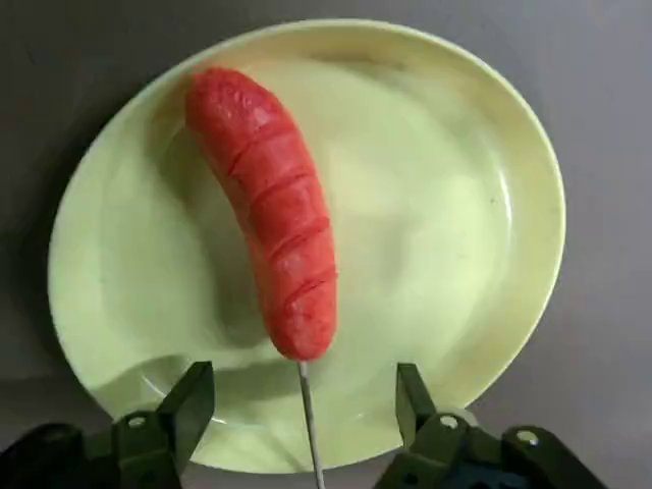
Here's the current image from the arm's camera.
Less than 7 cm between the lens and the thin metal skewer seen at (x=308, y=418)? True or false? false
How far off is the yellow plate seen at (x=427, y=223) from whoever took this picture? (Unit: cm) 16.0 cm, roughly.
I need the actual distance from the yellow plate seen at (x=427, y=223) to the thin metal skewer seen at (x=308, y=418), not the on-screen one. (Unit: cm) Close to 9.3 cm.
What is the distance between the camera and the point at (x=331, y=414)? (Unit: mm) The depth is 194 mm.
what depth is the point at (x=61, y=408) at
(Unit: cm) It's 16.5 cm away.
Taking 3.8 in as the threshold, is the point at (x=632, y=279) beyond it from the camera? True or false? true
